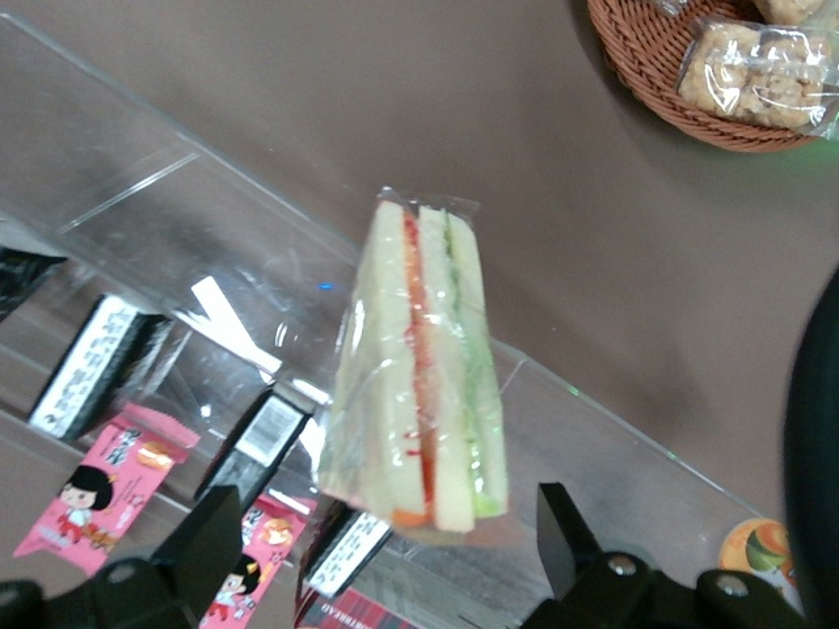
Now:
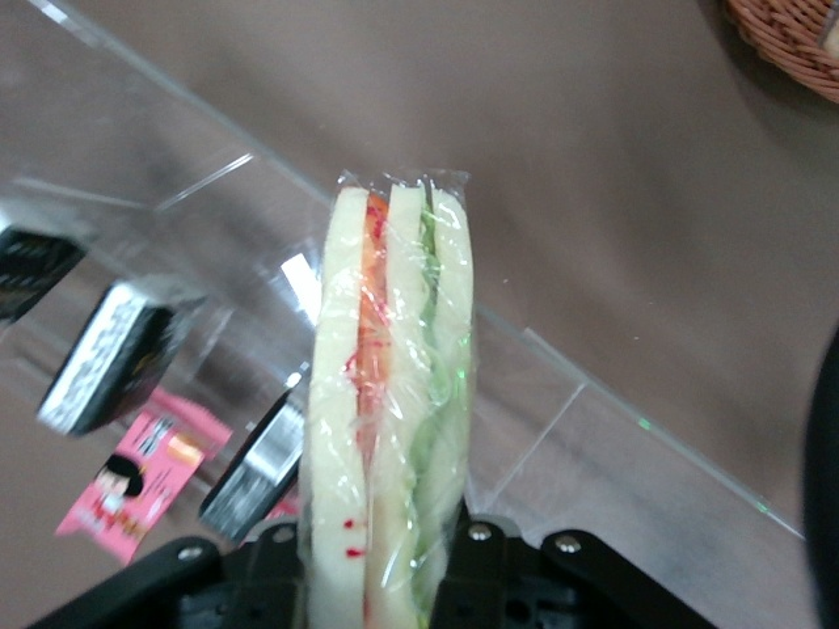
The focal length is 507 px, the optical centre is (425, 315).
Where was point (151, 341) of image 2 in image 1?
[140, 347]
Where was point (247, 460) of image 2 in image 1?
[238, 448]
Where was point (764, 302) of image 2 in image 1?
[651, 293]
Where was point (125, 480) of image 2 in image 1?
[91, 494]
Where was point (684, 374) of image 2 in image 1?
[594, 356]
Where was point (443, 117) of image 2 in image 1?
[382, 142]
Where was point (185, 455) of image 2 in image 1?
[155, 461]
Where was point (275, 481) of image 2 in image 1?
[266, 464]
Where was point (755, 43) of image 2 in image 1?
[630, 87]
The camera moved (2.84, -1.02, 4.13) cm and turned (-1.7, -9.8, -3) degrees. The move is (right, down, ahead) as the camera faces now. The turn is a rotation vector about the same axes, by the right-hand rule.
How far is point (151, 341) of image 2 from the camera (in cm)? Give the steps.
Match in image 1: (140, 347)
Lens distortion: small
Without the rotation = (140, 347) rotated by (1.7, 9.8, 3) degrees = (244, 318)
Parallax in x = 244 - 151 = 93 px
Pixels from centre = 244 - 425 = -181 px
Depth = (focal length * move right - pixels from centre * move ahead) / parallax = (507 * 2.84 - (-181) * 4.13) / 93 = (1439.88 - (-747.53)) / 93 = 2187.41 / 93 = 23.5 cm
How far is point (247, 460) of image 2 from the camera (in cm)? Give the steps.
Match in image 1: (238, 448)
Lens distortion: small
Without the rotation = (238, 448) rotated by (1.7, 9.8, 3) degrees = (327, 419)
Parallax in x = 327 - 247 = 80 px
Pixels from centre = 327 - 425 = -98 px
Depth = (focal length * move right - pixels from centre * move ahead) / parallax = (507 * 2.84 - (-98) * 4.13) / 80 = (1439.88 - (-404.74)) / 80 = 1844.62 / 80 = 23.1 cm
